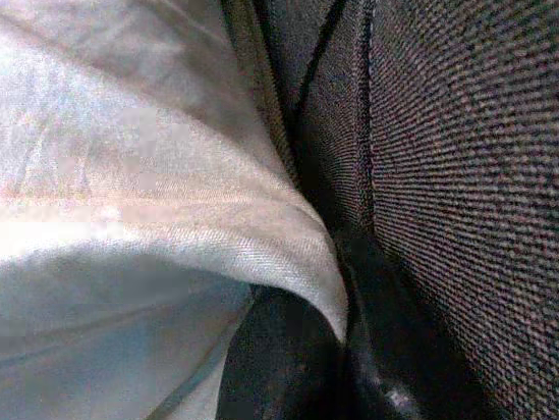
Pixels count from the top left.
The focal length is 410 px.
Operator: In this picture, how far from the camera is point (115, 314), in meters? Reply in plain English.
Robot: The scene depth at point (115, 314) is 0.078 metres.
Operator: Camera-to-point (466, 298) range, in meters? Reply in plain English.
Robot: The scene depth at point (466, 298) is 0.065 metres.
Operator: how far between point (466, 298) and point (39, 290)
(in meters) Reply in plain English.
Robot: The segment joining point (466, 298) and point (39, 290) has a length of 0.070 metres.
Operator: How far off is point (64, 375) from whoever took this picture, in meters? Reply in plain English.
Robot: The depth of point (64, 375) is 0.088 metres.
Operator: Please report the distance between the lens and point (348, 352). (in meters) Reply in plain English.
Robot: The estimated depth of point (348, 352) from the camera is 0.062 metres.
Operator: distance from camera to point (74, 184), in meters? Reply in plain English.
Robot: From the viewpoint of this photo, point (74, 184) is 0.083 metres away.
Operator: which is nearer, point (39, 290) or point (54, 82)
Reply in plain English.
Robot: Out of point (39, 290) and point (54, 82), closest to the camera is point (39, 290).
